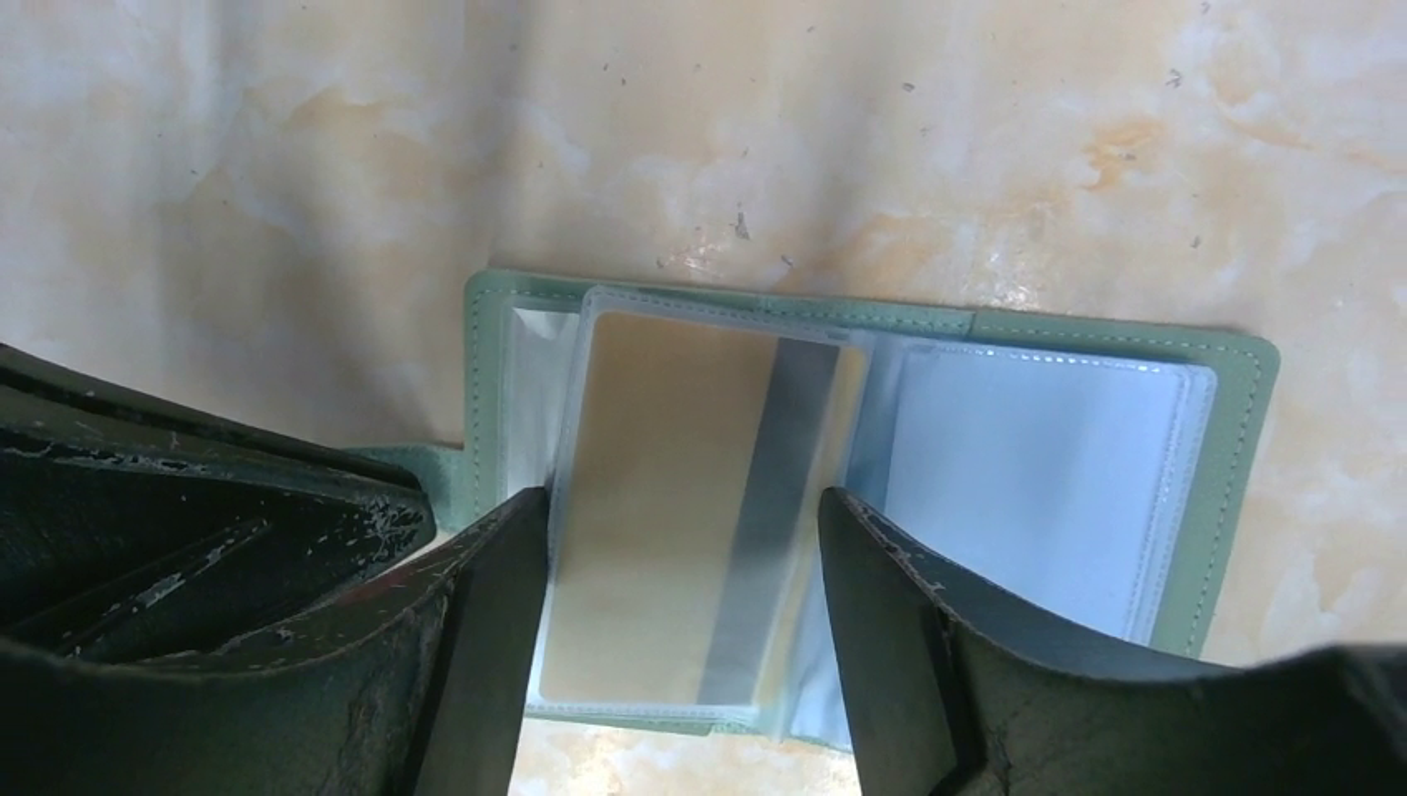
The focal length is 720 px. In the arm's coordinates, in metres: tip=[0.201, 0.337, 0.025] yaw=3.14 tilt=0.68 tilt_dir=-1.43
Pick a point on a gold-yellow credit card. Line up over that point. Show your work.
Gold-yellow credit card: at (664, 481)
Going straight down, the gripper lands at: (685, 499)
Offset right in the picture ≈ -0.004 m
Offset up in the picture ≈ 0.004 m
Picture right, in the arm's axes = (cos(yaw), sin(yaw)) = (cos(3.14), sin(3.14)) = (-1.000, 0.002)
Picture up, in the arm's axes = (-sin(yaw), cos(yaw)) = (-0.002, -1.000)
Move = offset right × picture right + offset up × picture up = -0.004 × (-1.000, 0.002) + 0.004 × (-0.002, -1.000) = (0.004, -0.004) m
New position = tip + move = (0.201, 0.337) + (0.004, -0.004) = (0.205, 0.333) m
Distance to move = √(0.004² + (-0.004)²) = 0.006 m
Lined up to begin with (within 0.02 m)? 0.006 < 0.02, so yes
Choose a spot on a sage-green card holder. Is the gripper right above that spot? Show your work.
Sage-green card holder: at (1085, 330)
Going straight down, the gripper lands at: (685, 499)
Offset right in the picture ≈ 0.080 m
Offset up in the picture ≈ 0.036 m
Picture right, in the arm's axes = (cos(yaw), sin(yaw)) = (cos(3.14), sin(3.14)) = (-1.000, 0.002)
Picture up, in the arm's axes = (-sin(yaw), cos(yaw)) = (-0.002, -1.000)
Move = offset right × picture right + offset up × picture up = 0.080 × (-1.000, 0.002) + 0.036 × (-0.002, -1.000) = (-0.080, -0.036) m
New position = tip + move = (0.201, 0.337) + (-0.080, -0.036) = (0.121, 0.301) m
Distance to move = √((-0.080)² + (-0.036)²) = 0.088 m
Lined up (within 0.02 m)? 0.088 ≥ 0.02, so no
